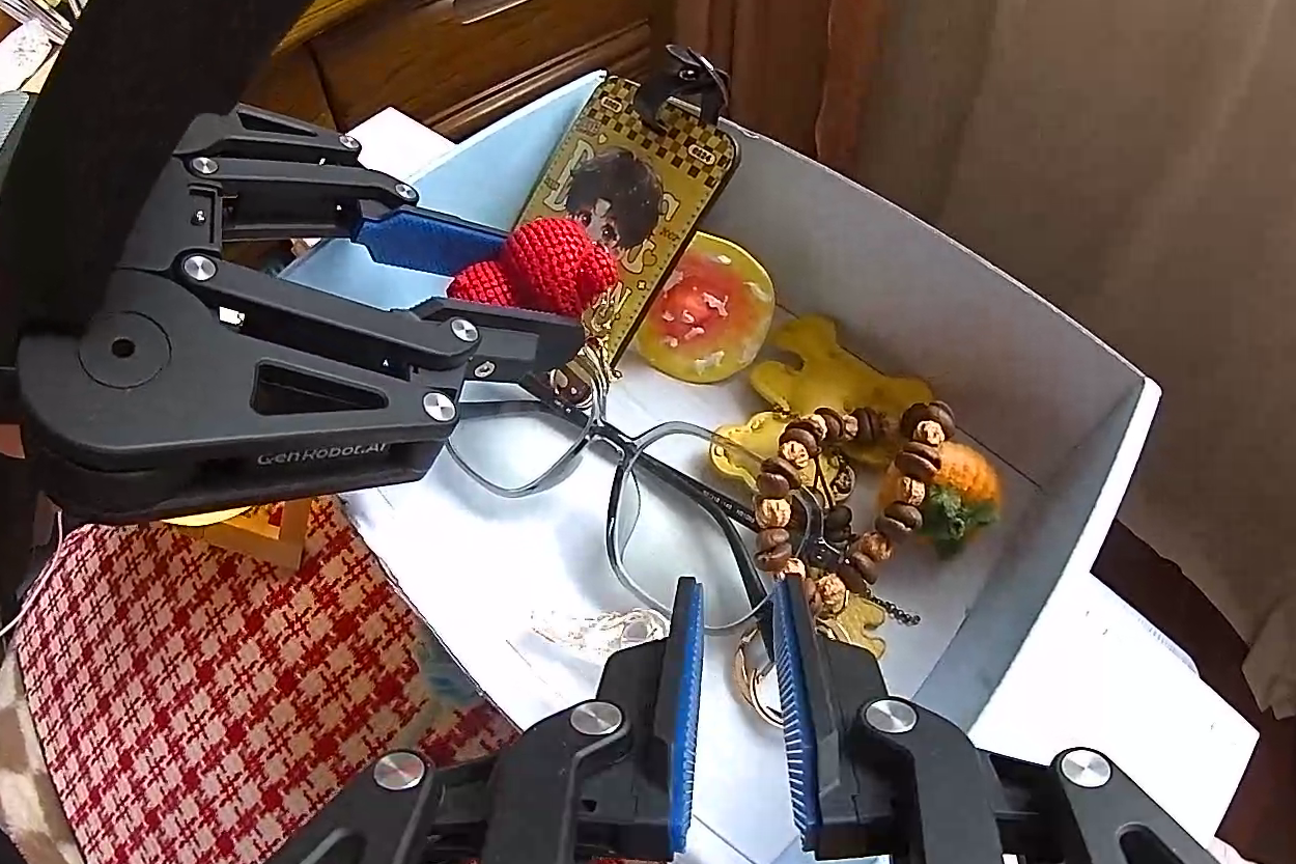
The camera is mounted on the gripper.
* **the red-checked cloth located at (x=217, y=699) depth value (millimetres):** 243
* **the orange knitted charm located at (x=958, y=490) observed depth (millimetres):** 164
* **farther object (the wooden dresser located at (x=486, y=12) | the round orange charm located at (x=709, y=303)):** wooden dresser
